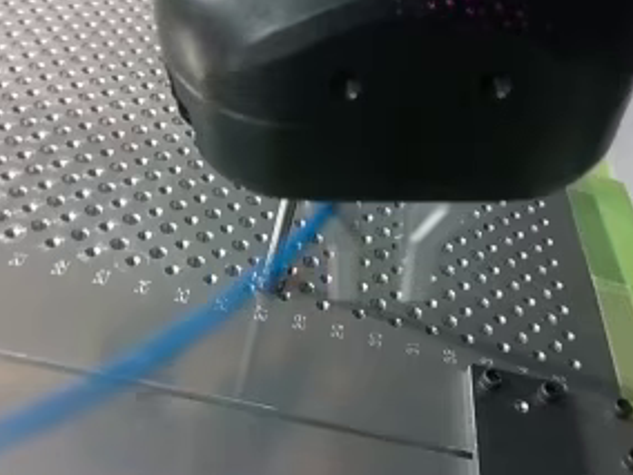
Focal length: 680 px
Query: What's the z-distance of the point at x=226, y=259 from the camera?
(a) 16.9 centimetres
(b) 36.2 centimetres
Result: (b)
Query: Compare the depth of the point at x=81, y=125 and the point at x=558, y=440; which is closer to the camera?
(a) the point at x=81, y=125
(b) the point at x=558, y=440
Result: (b)
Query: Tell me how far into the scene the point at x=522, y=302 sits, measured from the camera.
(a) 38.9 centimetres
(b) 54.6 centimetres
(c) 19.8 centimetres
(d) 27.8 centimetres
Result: (a)
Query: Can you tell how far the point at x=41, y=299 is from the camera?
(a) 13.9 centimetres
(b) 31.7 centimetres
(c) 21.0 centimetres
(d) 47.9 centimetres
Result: (b)
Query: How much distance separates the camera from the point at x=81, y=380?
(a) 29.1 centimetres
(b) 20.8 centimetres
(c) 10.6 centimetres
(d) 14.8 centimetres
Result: (a)
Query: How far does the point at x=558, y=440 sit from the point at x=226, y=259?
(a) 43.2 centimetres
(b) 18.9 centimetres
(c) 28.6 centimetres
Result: (b)
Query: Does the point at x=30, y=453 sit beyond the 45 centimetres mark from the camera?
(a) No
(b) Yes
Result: (a)
